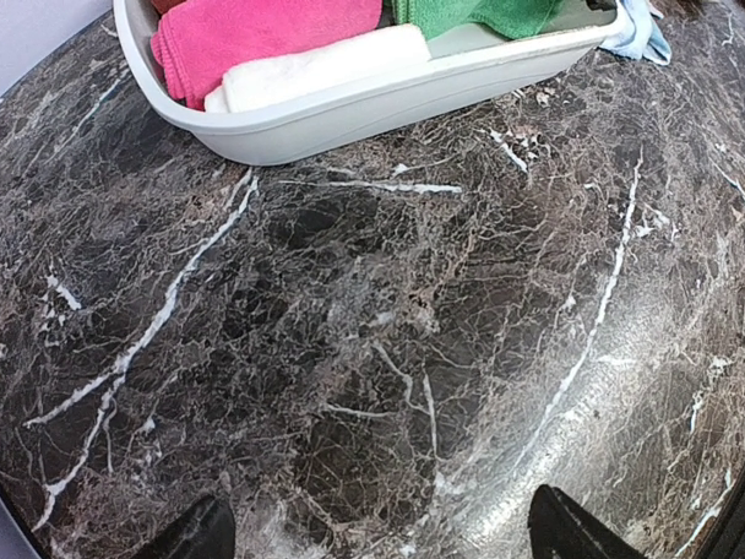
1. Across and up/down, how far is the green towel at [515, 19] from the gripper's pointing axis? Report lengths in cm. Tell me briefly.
Shift 11.2 centimeters right and 18.0 centimeters up.
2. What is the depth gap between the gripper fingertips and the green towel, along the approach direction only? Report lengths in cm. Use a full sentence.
Projected onto the approach axis, the distance from the fingertips to the green towel comes to 28.7 centimeters.
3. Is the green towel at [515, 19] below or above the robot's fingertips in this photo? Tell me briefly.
In the photo, the green towel at [515, 19] is above the robot's fingertips.
